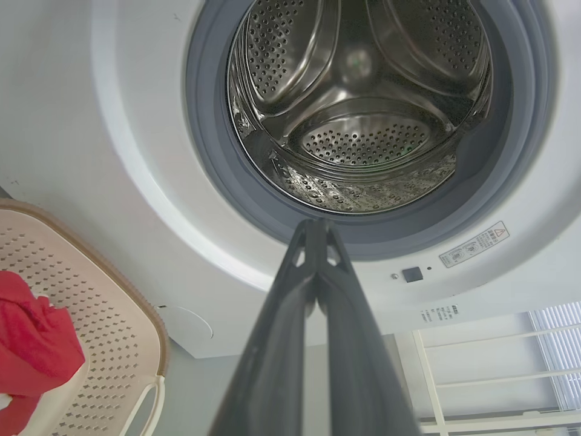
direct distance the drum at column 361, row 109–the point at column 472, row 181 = 405mm
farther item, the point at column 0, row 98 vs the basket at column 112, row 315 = The basket at column 112, row 315
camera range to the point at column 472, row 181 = 306mm
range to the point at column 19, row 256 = 383mm
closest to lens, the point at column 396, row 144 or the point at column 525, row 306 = The point at column 525, row 306
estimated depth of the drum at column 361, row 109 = 652mm
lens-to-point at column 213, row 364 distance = 665mm
